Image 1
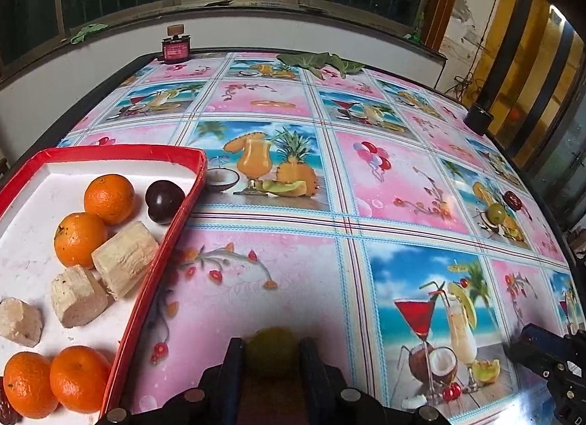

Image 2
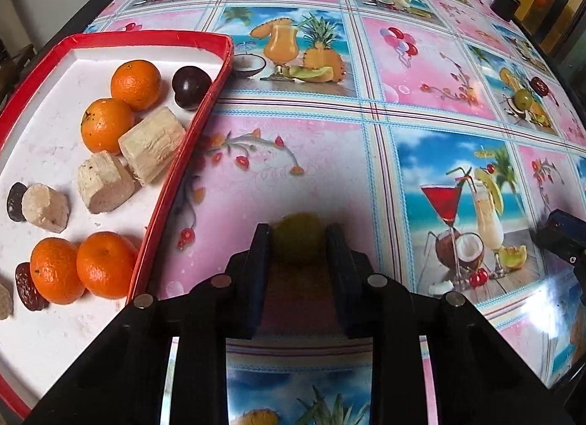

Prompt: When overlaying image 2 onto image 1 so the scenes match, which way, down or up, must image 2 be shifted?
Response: Down.

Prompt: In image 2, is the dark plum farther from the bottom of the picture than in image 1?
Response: Yes.

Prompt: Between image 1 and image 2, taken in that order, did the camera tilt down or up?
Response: Down.

